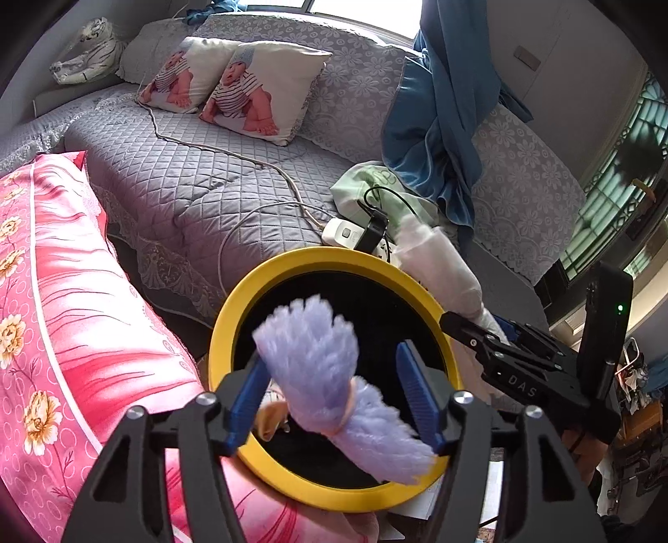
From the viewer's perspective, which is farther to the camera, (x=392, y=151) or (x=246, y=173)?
(x=392, y=151)

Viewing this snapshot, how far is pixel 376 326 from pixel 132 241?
0.548m

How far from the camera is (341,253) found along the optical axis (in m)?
0.294

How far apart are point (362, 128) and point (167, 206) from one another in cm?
64.3

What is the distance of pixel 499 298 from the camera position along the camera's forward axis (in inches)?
23.46

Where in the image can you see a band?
(329, 376)

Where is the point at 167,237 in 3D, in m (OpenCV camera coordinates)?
(-0.329, -0.091, 0.425)

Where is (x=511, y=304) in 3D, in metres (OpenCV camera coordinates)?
(0.504, 0.057, 0.606)

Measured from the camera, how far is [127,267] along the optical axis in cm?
48.0

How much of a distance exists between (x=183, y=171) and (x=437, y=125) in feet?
2.168

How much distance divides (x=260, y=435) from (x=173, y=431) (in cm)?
12.4

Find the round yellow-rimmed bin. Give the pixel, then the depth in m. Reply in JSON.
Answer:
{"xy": [234, 317], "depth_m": 0.204}

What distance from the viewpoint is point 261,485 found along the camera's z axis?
0.443 ft

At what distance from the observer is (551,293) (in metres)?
0.904

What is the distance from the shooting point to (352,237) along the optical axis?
0.451 m

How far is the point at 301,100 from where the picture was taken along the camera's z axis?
0.654m

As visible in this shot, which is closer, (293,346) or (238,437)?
(238,437)

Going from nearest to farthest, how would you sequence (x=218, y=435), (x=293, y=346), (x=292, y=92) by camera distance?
(x=218, y=435) → (x=293, y=346) → (x=292, y=92)

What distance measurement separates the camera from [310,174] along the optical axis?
0.628 metres
